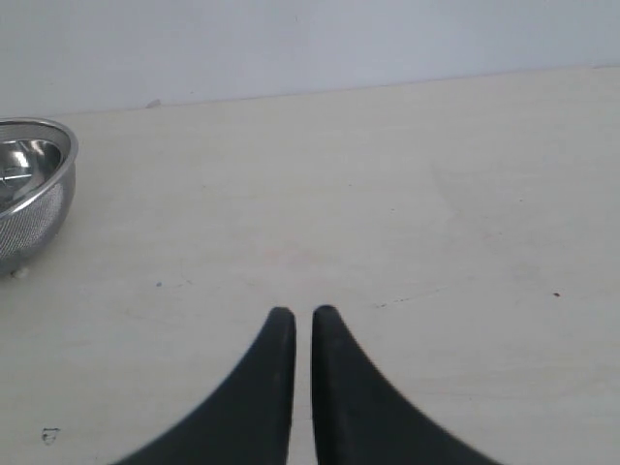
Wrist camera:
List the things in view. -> Metal colander, pale tabletop, dark gripper fingers, plain wall
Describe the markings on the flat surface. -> Small dark specks and faint scuffs
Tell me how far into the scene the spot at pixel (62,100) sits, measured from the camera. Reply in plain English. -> The camera is separated from the spot at pixel (62,100) by 0.674 m.
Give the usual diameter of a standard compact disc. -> About 12 centimetres
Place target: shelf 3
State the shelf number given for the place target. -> The place target is shelf 3.
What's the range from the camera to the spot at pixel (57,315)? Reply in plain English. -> The depth of the spot at pixel (57,315) is 0.370 m.
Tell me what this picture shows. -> A mostly empty pale tabletop with a silver metal colander at the left edge and two dark gripper fingers reaching in from the bottom.
